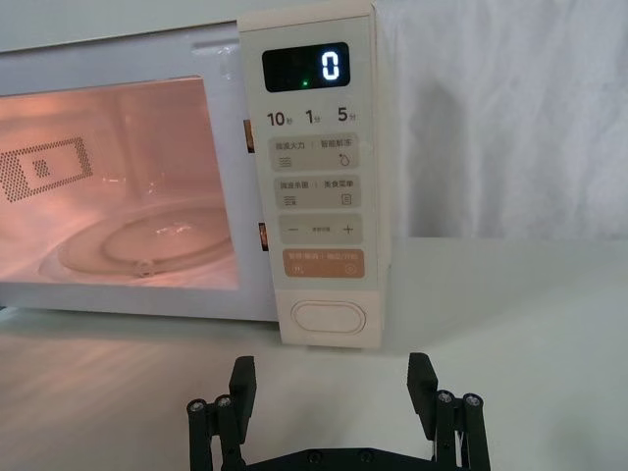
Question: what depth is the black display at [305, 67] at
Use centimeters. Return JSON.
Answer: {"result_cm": 22.8}

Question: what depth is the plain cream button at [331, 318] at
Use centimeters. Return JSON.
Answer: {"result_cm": 29.5}

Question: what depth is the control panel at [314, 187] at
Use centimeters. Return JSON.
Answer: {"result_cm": 25.6}

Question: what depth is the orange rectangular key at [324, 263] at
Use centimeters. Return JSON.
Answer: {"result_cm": 27.8}

